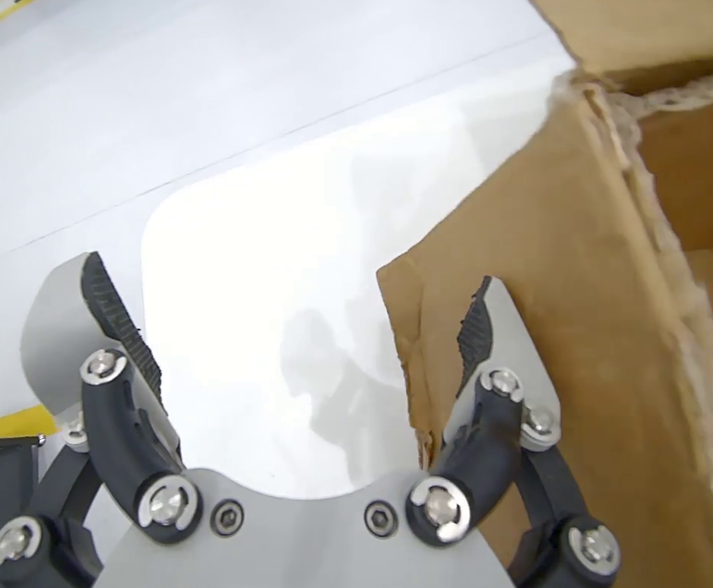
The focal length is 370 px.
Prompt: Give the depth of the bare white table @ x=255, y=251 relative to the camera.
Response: 27.0 cm

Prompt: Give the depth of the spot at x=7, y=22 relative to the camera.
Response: 157.1 cm

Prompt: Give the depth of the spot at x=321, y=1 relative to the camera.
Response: 124.4 cm

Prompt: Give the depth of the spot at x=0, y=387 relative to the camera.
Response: 96.3 cm

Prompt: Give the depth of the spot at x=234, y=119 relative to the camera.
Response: 113.3 cm

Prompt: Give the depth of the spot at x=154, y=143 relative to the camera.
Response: 115.3 cm

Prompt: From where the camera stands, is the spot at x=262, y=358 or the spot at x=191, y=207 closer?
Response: the spot at x=262, y=358

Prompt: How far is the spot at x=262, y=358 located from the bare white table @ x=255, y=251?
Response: 8.1 cm

